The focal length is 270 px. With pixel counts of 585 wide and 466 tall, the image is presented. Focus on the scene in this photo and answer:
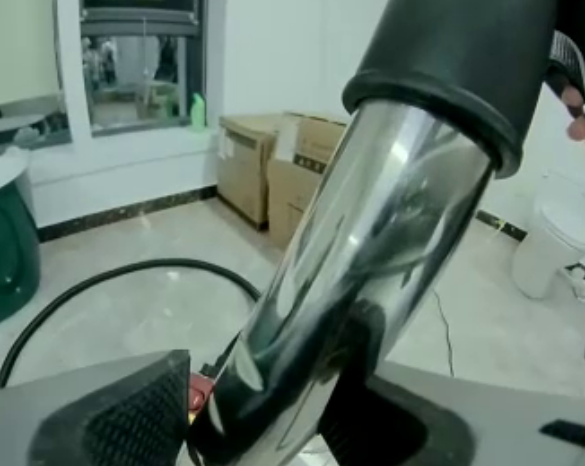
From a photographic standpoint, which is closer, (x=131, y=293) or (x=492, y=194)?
(x=131, y=293)

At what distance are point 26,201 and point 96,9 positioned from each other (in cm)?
104.4

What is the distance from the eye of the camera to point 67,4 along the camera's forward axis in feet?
2.24

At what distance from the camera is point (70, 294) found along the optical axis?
2.773ft

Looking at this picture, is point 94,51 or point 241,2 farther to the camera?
point 241,2

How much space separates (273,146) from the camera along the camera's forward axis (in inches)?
44.19

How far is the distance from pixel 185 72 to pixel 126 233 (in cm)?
105.0

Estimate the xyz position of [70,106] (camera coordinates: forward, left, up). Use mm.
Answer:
(912, 991, 574)

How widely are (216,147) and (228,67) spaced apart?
0.48m

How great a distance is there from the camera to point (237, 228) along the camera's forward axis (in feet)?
4.68

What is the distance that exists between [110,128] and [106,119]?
56mm

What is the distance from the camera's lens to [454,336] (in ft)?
3.29

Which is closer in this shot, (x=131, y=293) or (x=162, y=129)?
(x=131, y=293)

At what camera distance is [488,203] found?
1860 millimetres

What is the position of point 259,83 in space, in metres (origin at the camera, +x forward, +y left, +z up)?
(1.502, 0.185, 0.912)

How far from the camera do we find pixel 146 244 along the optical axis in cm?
120.1

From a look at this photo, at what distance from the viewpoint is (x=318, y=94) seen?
1.87m

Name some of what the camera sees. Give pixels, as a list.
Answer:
- black cuff (458, 18)
- chrome vacuum wand (377, 233)
